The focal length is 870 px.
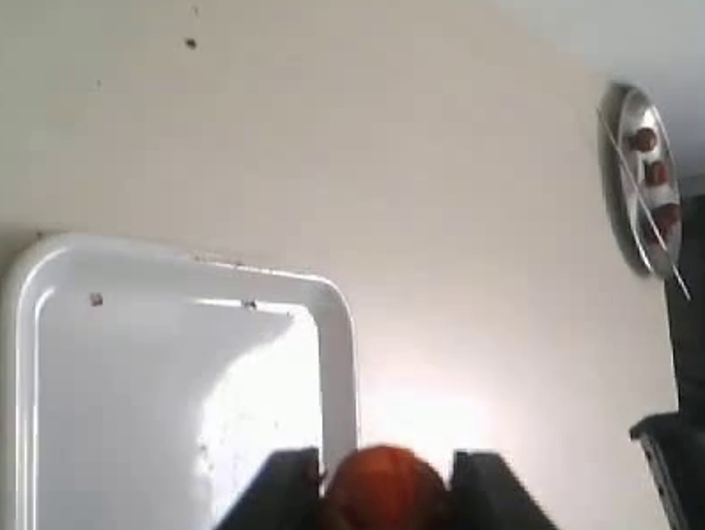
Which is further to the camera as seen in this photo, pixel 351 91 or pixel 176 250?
pixel 351 91

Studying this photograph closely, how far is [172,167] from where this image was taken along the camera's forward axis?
36.9 centimetres

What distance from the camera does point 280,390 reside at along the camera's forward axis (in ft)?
1.31

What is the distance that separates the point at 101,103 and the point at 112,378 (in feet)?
0.35

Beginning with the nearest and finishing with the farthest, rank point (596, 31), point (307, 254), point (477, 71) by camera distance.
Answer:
point (307, 254), point (477, 71), point (596, 31)

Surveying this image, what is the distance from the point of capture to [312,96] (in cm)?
45.7

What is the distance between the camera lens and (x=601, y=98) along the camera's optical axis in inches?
33.66

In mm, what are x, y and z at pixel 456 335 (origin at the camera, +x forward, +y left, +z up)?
(551, -66, -45)

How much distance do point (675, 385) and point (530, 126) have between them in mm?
401

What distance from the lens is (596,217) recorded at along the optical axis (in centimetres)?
79.7

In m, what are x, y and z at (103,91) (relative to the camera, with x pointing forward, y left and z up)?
(0.344, 0.096, 0.067)

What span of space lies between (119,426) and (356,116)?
0.770ft

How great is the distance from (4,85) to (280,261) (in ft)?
0.49

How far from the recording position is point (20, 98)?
0.31 metres

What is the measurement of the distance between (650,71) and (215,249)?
2.079 feet

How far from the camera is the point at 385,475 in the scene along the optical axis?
0.11 metres

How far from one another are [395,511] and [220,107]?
1.035 ft

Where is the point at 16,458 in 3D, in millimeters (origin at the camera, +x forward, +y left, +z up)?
(285, 108, -62)

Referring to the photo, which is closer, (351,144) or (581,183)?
(351,144)

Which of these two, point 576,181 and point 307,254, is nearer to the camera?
point 307,254

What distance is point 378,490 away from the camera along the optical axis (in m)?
0.11

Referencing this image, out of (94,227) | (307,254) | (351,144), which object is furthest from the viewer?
(351,144)

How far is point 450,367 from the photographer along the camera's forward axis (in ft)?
1.77
